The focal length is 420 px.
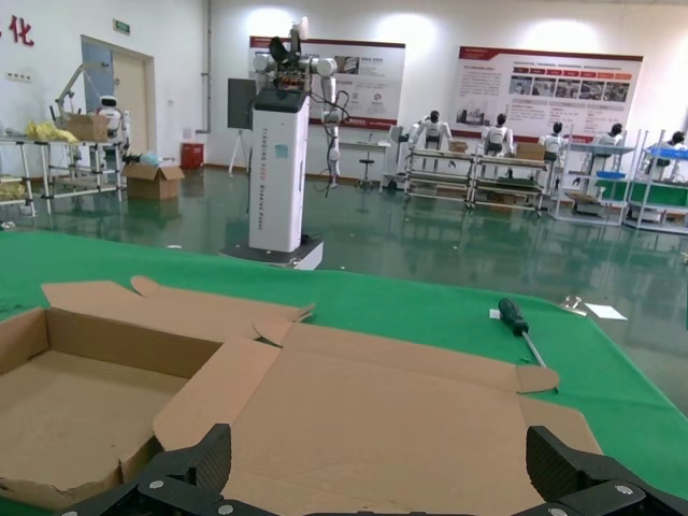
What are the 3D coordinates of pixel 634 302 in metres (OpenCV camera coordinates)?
(2.125, 0.310, 3.072)

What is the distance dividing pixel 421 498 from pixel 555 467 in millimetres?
195

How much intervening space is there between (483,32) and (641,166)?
2.815m

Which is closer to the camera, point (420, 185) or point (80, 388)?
point (80, 388)

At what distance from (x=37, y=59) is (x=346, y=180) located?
163.07 inches

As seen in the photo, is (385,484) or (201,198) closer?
(385,484)

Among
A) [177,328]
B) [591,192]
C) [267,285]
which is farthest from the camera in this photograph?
[591,192]

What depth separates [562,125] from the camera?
19.822 ft

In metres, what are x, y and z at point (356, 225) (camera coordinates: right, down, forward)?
(0.109, -0.384, 4.600)

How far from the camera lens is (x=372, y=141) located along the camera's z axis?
6499mm

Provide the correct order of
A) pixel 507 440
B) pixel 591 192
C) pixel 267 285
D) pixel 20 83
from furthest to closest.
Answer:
pixel 591 192
pixel 20 83
pixel 267 285
pixel 507 440

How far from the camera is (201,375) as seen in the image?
372 mm

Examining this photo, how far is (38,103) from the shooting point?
4.684 metres

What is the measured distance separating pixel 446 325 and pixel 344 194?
556.0cm

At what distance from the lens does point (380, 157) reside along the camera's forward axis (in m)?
6.521

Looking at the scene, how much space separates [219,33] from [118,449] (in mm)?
7474

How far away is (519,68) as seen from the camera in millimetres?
5941

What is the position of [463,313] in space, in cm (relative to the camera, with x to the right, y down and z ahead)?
(19.7, 8.9, 70.6)

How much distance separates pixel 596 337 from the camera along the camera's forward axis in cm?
66.0

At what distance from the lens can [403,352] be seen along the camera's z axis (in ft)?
1.734

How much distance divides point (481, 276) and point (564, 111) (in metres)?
4.040

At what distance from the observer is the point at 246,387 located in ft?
1.279

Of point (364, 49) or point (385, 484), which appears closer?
point (385, 484)
